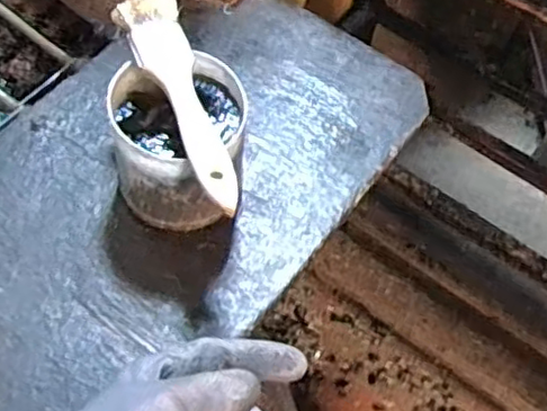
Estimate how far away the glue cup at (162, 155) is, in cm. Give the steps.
Endpoints: (194, 51), (193, 230)
Real size ≈ 12.2 cm
Apparent size = sqrt((194 - 193)^2 + (230 - 51)^2) = 179 px
Focal length ≈ 710 px
Depth = focal length * real size / apparent size = 710 * 12.2 / 179 = 48.4 cm
